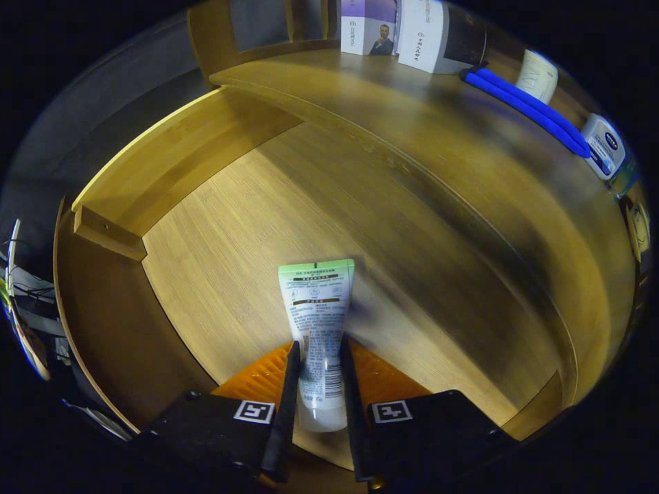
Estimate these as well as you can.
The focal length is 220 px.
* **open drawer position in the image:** (224, 226)
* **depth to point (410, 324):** 14.9 cm.
